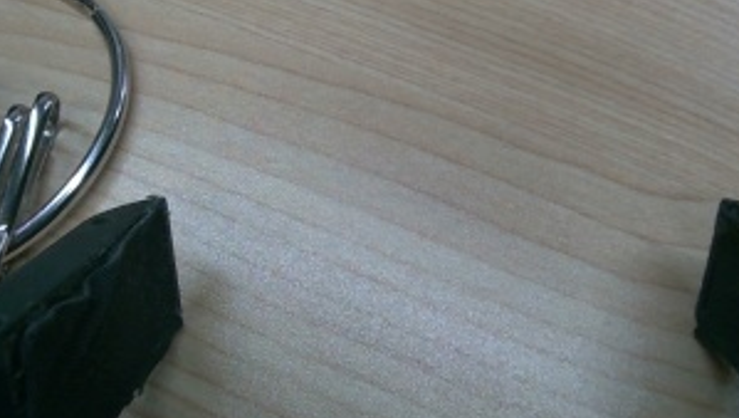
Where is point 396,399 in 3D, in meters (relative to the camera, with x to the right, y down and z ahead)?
(0.005, 0.032, 0.092)

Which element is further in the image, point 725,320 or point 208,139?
point 208,139

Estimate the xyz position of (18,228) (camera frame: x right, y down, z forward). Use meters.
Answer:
(-0.066, 0.004, 0.104)

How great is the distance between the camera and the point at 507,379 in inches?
3.64

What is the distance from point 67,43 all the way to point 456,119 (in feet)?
0.298

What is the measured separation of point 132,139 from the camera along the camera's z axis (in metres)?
0.113

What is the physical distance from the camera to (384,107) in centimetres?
11.5

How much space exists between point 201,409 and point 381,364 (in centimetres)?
3.1

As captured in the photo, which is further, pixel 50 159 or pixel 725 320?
pixel 50 159

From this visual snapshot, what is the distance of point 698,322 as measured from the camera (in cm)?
9.3

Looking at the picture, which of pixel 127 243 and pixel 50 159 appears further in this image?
pixel 50 159

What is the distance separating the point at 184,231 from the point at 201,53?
1.71 inches

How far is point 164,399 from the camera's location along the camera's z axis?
9.3 cm

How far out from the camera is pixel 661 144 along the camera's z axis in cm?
11.0

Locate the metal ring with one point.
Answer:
(107,72)

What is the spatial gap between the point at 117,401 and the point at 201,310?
0.092ft

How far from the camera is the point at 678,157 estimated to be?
0.109 meters

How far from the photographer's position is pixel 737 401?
90 mm
